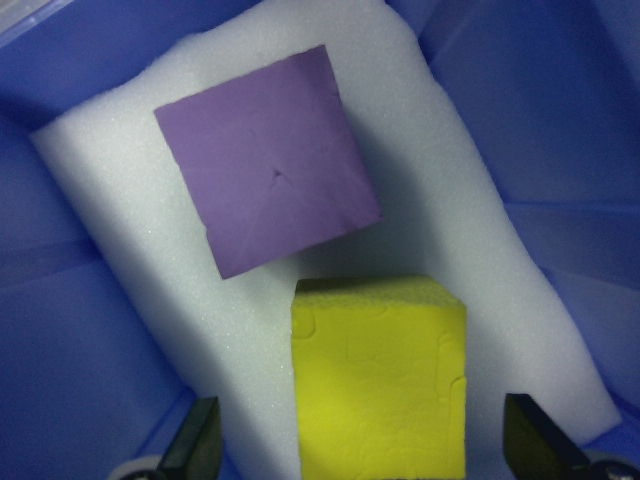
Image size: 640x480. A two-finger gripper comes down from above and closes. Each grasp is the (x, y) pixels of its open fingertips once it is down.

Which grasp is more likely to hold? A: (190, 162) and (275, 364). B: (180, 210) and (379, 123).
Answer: B

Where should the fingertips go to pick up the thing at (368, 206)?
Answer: [[184, 205], [376, 131]]

